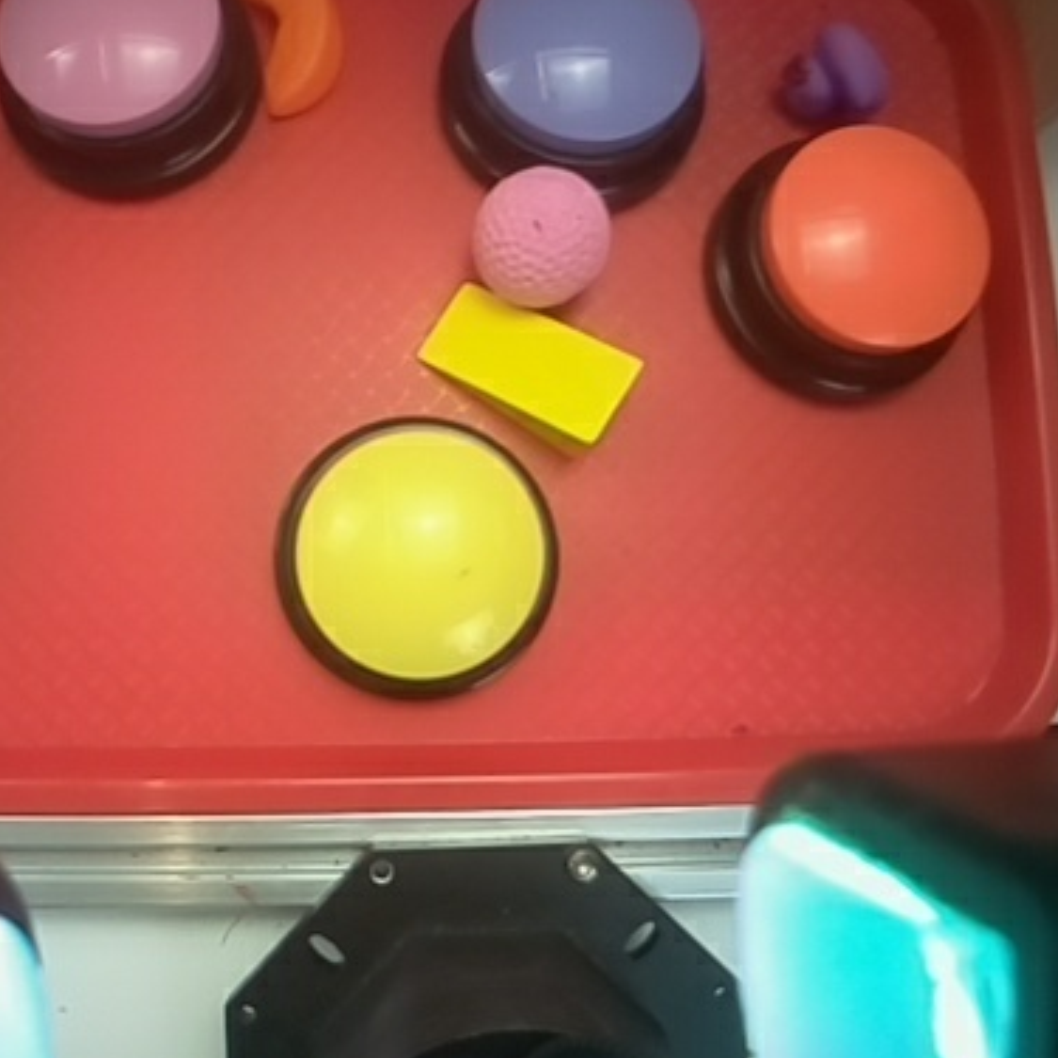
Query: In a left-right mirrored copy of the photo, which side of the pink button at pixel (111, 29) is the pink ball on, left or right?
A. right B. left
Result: B
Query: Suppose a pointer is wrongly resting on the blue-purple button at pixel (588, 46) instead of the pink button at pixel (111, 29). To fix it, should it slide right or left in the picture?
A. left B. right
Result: A
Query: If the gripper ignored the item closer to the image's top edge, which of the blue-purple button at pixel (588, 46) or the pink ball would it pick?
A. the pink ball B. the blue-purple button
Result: A
